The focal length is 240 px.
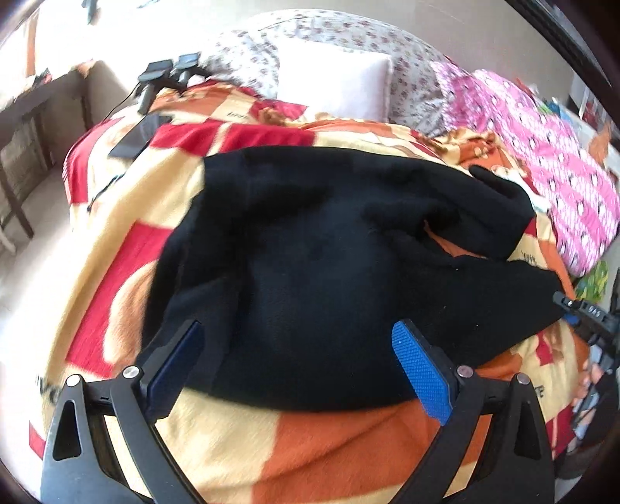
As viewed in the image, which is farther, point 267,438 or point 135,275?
point 135,275

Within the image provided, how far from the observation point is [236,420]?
120 mm

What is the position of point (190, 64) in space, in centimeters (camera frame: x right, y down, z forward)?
(-36.6, -64.4, 56.0)

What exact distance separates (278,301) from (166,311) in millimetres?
76

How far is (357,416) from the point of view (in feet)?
0.409

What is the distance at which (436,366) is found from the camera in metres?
0.070

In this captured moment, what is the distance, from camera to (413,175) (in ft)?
0.790

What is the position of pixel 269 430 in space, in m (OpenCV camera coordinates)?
(-0.018, 0.111, 0.119)

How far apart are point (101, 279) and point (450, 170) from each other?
1.232 ft

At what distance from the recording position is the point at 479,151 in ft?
1.826

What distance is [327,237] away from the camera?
0.651ft

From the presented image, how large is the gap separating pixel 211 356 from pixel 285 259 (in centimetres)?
9.2

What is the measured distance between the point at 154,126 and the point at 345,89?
0.562 meters

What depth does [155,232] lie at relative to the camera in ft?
0.678

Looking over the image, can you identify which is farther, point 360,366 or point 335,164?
point 335,164

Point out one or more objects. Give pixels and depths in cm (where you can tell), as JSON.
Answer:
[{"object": "white pillow", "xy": [337, 85], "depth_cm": 60.6}, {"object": "floral pillow", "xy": [248, 62], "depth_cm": 65.9}, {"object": "pink penguin-print blanket", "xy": [562, 167]}, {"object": "dark table", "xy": [45, 97]}]

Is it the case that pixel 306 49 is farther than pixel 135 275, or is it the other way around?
pixel 306 49

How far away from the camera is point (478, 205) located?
0.686ft
